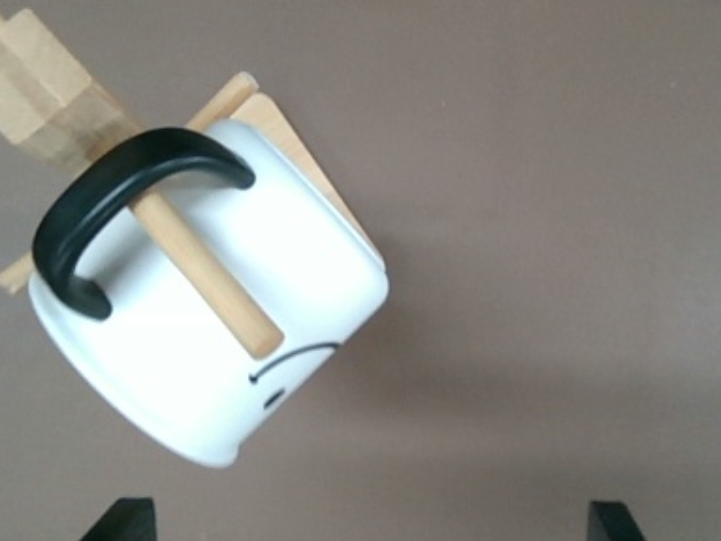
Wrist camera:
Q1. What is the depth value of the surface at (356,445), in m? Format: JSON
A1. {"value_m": 0.510}

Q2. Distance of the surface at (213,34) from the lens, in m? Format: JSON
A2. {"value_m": 0.536}

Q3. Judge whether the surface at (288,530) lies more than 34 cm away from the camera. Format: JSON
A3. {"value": true}

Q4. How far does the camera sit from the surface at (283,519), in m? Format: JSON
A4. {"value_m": 0.505}

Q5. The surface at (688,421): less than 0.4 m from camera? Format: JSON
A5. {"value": false}

